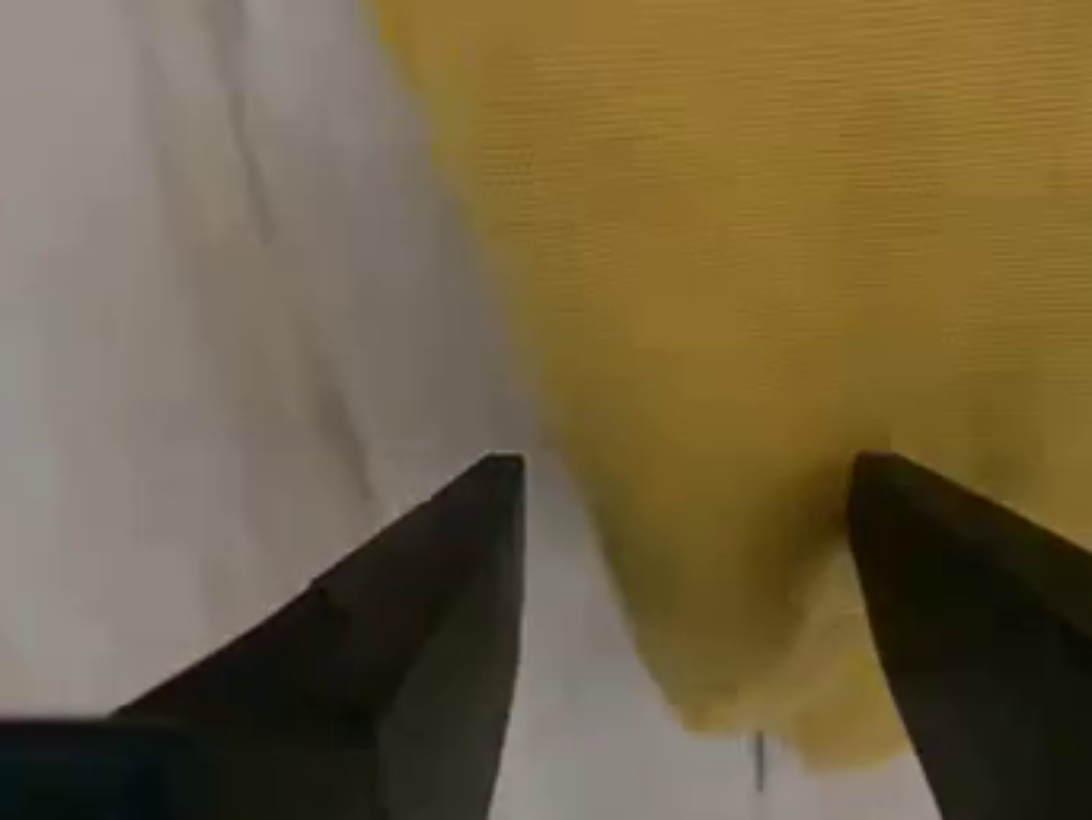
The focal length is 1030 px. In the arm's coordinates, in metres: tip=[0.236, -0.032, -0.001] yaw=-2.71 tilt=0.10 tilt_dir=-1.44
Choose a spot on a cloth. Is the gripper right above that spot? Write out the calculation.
Cloth: pixel (1007, 74)
Spot straight below the gripper: (690, 484)
Gap right in the image ≈ 0.031 m
Gap up in the image ≈ 0.043 m
Image right, in the arm's axes = (cos(yaw), sin(yaw)) = (cos(-2.71), sin(-2.71)) = (-0.908, -0.418)
Image up, in the arm's axes = (-sin(yaw), cos(yaw)) = (0.418, -0.908)
Move = gap right · image right + gap up · image up = 0.031 · (-0.908, -0.418) + 0.043 · (0.418, -0.908) = (-0.010, -0.052) m
New position = tip + move = (0.236, -0.032) + (-0.010, -0.052) = (0.226, -0.084) m
Distance to move = √((-0.010)² + (-0.052)²) = 0.053 m
Lined up (within 0.02 m)? 0.053 ≥ 0.02, so no
